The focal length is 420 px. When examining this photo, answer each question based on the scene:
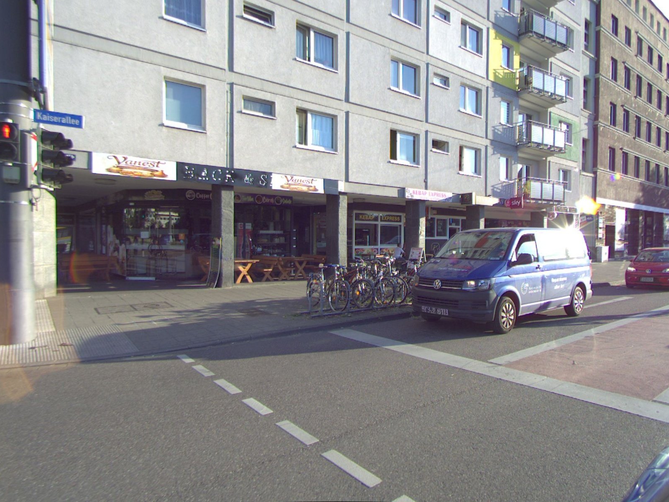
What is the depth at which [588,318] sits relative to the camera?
863 centimetres

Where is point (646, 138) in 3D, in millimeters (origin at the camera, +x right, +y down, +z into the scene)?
(25220, -8729, 33140)

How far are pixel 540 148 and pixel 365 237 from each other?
34.9 ft

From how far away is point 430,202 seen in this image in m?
20.3

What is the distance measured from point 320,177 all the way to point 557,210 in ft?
53.6

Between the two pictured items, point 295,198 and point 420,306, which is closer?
point 420,306

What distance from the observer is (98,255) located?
51.8 ft

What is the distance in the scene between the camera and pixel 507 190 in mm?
21354

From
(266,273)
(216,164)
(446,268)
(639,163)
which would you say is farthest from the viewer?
(639,163)

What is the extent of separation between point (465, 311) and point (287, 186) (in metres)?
8.03

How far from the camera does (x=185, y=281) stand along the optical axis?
1386 centimetres

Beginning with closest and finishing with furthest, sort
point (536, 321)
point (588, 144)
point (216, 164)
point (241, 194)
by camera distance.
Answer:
1. point (536, 321)
2. point (216, 164)
3. point (241, 194)
4. point (588, 144)

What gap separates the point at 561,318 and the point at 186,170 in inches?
396

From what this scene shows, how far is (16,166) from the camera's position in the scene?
6140mm

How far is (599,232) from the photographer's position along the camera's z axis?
92.8 ft

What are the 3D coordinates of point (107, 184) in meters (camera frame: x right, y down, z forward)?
(-7.52, -2.12, 13.80)

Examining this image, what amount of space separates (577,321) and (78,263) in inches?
562

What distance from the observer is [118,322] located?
24.8 ft

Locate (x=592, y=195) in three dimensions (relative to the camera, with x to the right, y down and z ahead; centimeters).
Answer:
(1745, -358, 2780)

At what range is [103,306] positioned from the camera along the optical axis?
916 centimetres

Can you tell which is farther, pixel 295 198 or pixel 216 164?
pixel 295 198

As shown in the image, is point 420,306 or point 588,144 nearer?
point 420,306

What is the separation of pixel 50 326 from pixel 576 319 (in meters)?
9.92
